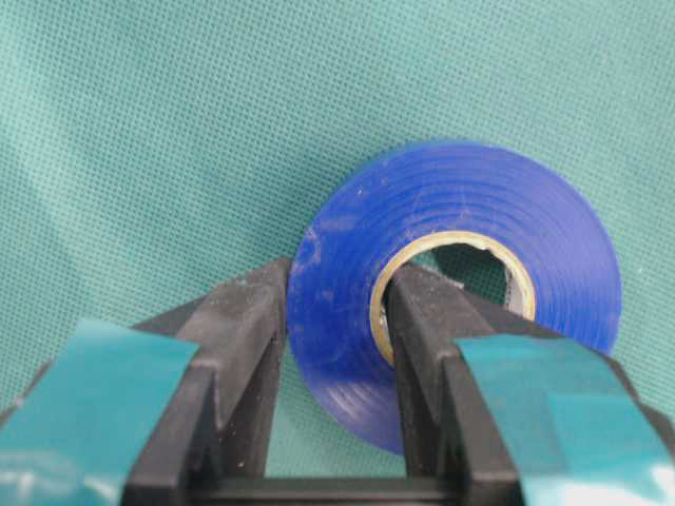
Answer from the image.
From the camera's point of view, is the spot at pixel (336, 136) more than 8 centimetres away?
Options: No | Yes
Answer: Yes
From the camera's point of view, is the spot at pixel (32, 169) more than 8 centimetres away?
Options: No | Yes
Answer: Yes
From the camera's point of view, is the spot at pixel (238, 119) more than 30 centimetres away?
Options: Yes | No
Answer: No
